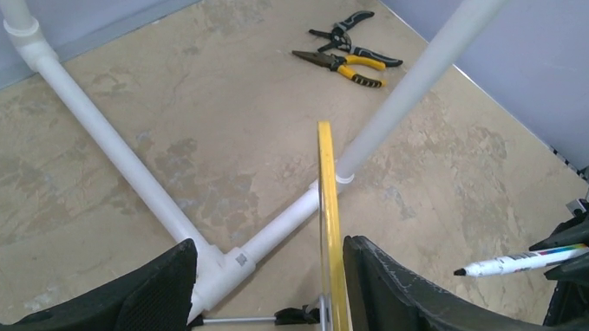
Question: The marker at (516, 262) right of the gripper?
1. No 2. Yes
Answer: 2

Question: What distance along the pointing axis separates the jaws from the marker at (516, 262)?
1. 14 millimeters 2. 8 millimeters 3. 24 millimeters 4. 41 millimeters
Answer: 3

